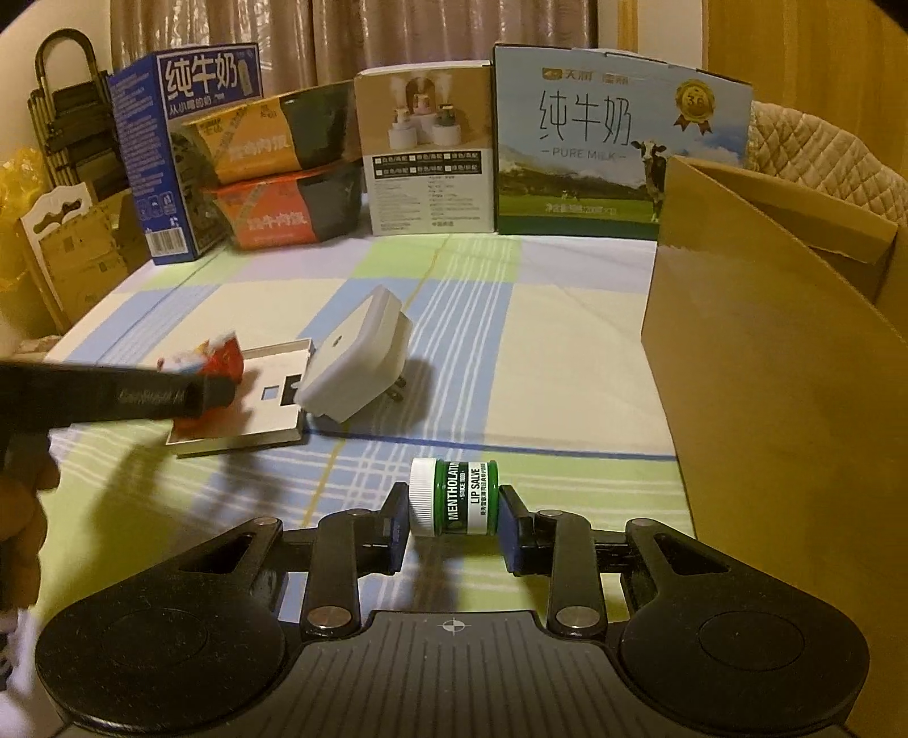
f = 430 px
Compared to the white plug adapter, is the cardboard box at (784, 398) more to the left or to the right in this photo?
right
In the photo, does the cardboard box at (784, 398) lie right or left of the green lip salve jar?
right
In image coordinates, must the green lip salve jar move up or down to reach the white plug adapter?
up
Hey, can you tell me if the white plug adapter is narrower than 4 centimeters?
No
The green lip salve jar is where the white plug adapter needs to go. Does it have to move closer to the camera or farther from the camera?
closer
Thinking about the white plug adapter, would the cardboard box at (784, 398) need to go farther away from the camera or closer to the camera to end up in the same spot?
farther
